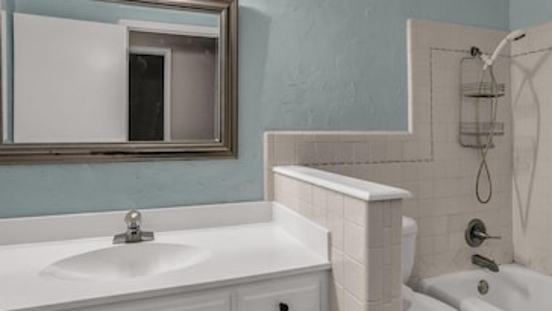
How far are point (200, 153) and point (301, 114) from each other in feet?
1.66

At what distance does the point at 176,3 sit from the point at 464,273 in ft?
6.70

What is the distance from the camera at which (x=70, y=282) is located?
1055mm

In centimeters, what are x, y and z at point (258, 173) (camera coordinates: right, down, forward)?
(-8, 8, 168)

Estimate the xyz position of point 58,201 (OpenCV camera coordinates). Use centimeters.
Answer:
(-83, 17, 140)

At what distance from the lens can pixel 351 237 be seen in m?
1.12

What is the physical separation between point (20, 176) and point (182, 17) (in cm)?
87

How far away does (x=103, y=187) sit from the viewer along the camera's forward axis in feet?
4.77

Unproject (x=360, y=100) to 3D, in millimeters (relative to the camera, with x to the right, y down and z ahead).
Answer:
(421, -279, 1847)

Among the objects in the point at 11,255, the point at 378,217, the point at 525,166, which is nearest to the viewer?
the point at 378,217

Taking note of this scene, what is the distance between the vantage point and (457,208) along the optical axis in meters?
2.11

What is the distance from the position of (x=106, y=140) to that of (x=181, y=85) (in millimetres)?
364

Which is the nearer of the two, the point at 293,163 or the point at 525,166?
the point at 293,163

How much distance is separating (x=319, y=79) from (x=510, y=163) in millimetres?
1364

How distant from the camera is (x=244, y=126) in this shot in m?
1.64

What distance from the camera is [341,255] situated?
117 cm

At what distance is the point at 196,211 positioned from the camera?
1.57 metres

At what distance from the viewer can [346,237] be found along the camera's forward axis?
1.15 metres

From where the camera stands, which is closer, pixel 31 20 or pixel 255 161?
pixel 31 20

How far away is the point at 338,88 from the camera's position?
1800 millimetres

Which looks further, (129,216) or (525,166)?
(525,166)

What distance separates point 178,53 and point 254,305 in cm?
101

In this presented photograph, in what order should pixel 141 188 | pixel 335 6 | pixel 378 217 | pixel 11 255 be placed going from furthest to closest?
1. pixel 335 6
2. pixel 141 188
3. pixel 11 255
4. pixel 378 217
